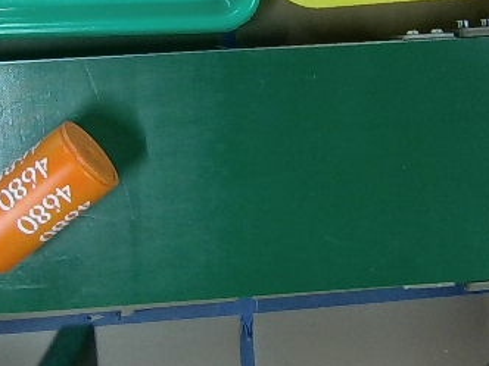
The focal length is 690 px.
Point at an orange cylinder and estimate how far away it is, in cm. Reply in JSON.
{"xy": [65, 174], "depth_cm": 37.1}
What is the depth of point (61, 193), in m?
0.374
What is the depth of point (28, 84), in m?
0.394
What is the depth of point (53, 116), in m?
0.397
